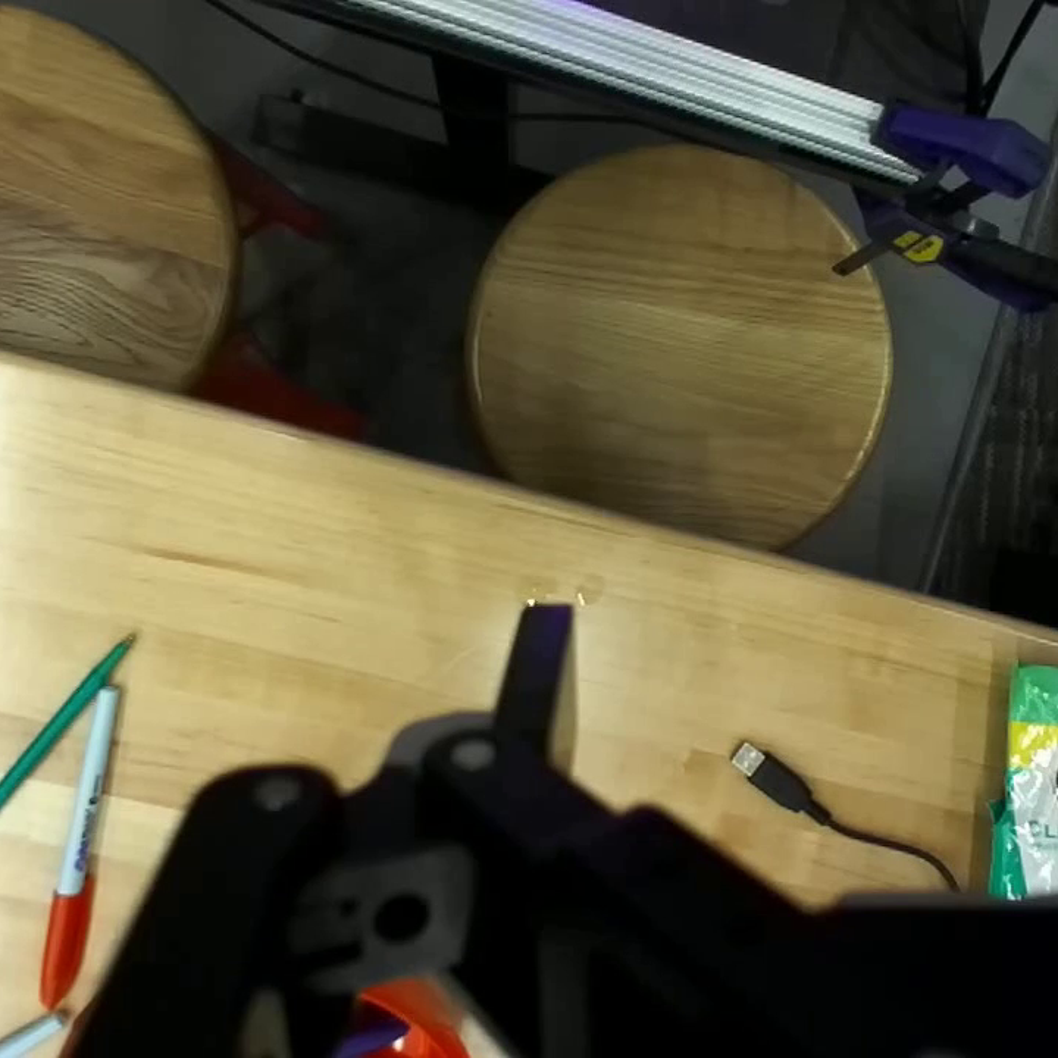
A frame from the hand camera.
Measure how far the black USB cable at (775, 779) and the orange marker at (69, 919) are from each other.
Looks like 31.9 cm.

